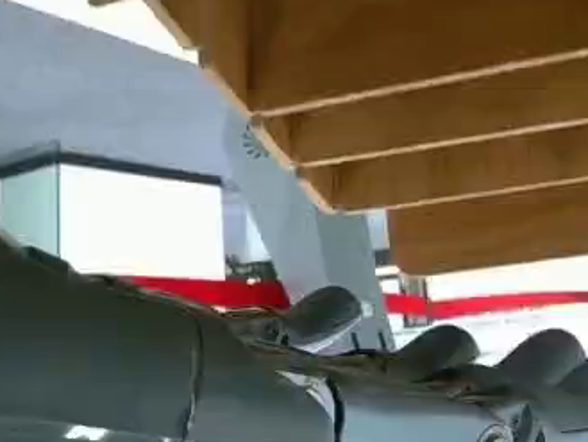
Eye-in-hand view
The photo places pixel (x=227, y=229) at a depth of 4.46 m.
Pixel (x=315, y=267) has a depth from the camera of 1.44 m.
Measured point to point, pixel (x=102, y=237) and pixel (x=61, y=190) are 0.28 m apart.
